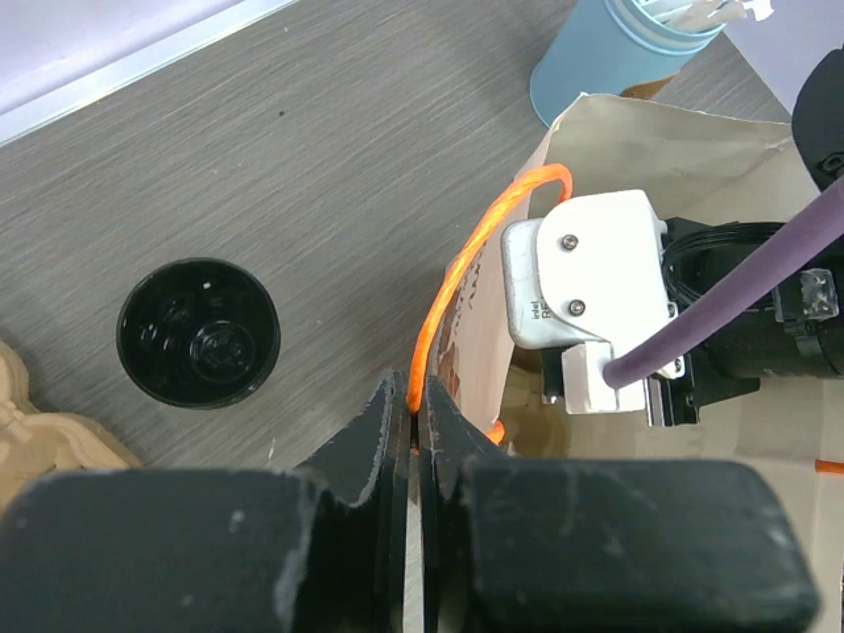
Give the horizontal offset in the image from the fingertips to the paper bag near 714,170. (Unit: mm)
right 153mm
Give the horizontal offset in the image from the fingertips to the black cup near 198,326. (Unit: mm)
left 159mm
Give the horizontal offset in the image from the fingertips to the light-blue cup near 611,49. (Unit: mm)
right 158mm
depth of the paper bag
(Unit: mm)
262mm
